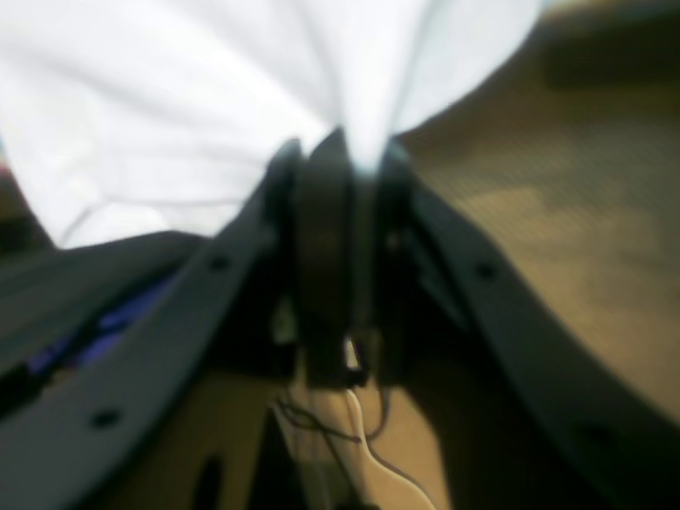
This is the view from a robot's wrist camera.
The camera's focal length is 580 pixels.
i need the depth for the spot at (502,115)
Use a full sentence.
From where the picture was taken, the spot at (502,115) is about 80.2 cm away.
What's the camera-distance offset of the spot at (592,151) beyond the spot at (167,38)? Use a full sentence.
Depth-wise, the spot at (592,151) exceeds the spot at (167,38) by 65.0 cm.
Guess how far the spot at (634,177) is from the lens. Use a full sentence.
The camera is separated from the spot at (634,177) by 78.2 cm.
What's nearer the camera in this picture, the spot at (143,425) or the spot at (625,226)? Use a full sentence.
Checking the spot at (143,425) against the spot at (625,226), the one with less depth is the spot at (143,425).
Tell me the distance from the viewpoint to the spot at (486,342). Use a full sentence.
Relative to the camera, the spot at (486,342) sits at a depth of 6.9 cm.
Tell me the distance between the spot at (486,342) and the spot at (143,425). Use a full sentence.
The spot at (486,342) and the spot at (143,425) are 3.9 cm apart.
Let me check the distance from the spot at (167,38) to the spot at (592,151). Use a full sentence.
The direct distance between the spot at (167,38) and the spot at (592,151) works out to 76.5 cm.
